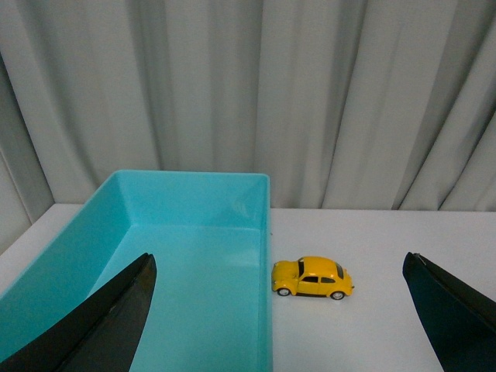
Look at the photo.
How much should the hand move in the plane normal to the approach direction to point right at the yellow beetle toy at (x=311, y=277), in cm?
right: 7.1 centimetres / down: 21.7 centimetres
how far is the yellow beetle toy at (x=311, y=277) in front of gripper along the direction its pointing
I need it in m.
0.201 metres
